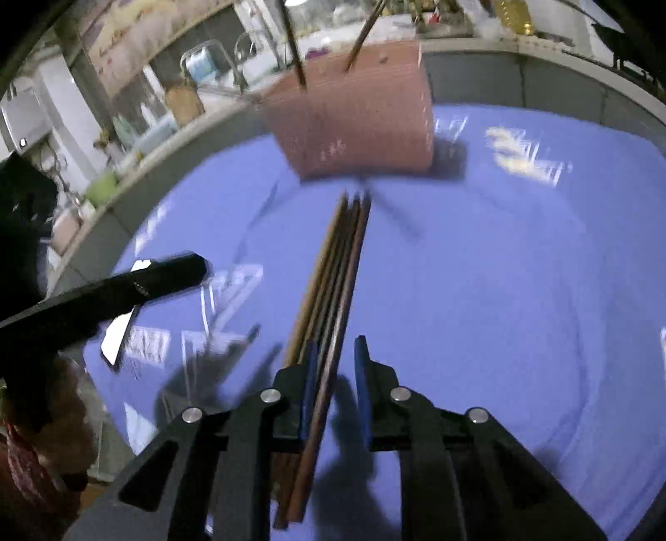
Is point (209, 142) or point (456, 82) the nearer one?
point (456, 82)
Point (143, 200) — depth, in millimetres? Leave out the unit.
860
Need depth of point (451, 198) from the camera. Use millimetres. Leave out the unit.
183
Order point (485, 287) and point (150, 296) by distance to the camera: which is closest?
point (150, 296)
Tell me how far into the scene point (448, 368) sits, measured from the camera. Use millimetres. Leave out the unit.
120
If you stretched a string from point (451, 198) straight to point (209, 142), how long would it be, in millimetres? Leave out the unit.
854
